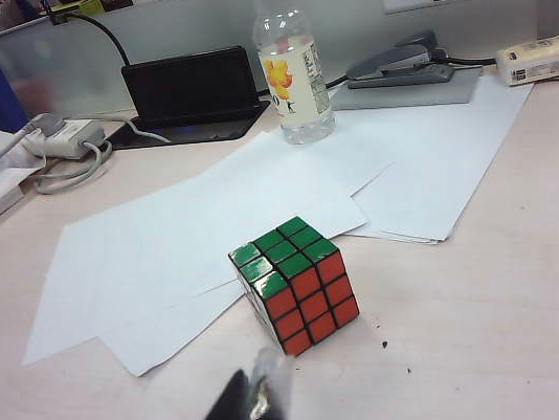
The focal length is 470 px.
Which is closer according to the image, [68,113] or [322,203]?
[322,203]

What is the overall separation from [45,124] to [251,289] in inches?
22.47

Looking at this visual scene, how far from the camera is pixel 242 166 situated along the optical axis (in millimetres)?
556

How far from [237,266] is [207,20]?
50.8cm

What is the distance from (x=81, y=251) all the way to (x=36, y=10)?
759 mm

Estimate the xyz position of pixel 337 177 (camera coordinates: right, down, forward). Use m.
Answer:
(0.058, -0.033, 0.474)

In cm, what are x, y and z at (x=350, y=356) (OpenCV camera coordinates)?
(4.4, 9.1, 30.0)

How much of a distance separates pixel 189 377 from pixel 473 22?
51.4 centimetres

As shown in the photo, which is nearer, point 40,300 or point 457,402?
point 457,402

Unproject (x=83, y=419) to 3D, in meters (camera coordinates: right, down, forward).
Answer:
(-0.129, 0.137, 0.324)

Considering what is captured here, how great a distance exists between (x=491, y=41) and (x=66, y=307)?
556mm

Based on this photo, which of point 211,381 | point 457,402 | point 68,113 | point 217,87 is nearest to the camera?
point 457,402

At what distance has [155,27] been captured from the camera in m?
0.741

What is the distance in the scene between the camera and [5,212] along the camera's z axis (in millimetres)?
640

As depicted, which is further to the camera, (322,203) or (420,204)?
(322,203)

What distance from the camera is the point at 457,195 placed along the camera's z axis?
395mm

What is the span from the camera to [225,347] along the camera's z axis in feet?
1.107

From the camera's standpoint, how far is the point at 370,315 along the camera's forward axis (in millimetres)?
322

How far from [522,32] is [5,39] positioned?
33.50 inches

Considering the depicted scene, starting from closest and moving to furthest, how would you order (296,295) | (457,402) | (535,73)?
1. (457,402)
2. (296,295)
3. (535,73)

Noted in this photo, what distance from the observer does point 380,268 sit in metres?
0.354

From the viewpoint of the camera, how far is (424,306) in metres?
0.314

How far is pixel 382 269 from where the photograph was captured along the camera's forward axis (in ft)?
1.157
